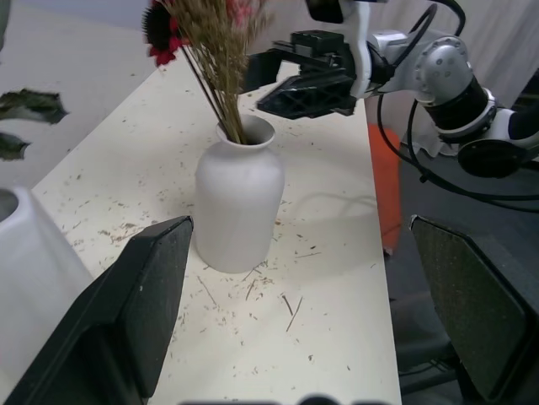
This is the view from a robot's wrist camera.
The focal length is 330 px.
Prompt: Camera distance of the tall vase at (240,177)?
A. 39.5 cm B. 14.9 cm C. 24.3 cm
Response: C

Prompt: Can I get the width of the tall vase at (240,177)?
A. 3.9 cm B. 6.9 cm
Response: B

